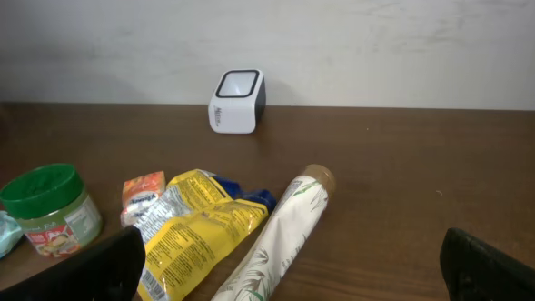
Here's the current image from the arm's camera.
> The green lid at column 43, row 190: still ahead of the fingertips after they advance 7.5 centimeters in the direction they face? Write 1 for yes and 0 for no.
1
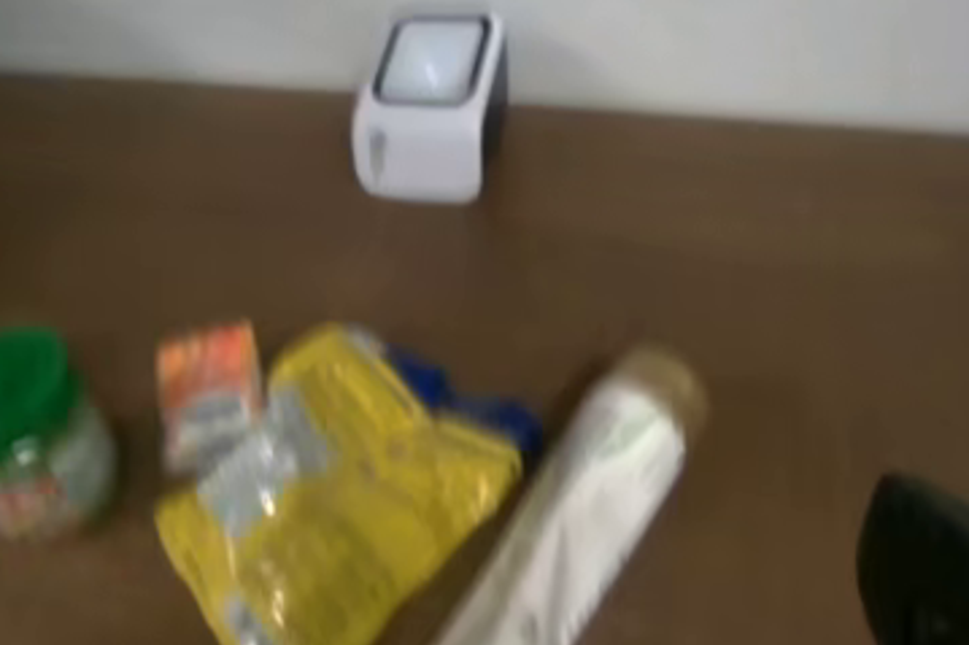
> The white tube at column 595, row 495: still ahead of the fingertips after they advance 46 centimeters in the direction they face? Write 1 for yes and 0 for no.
0
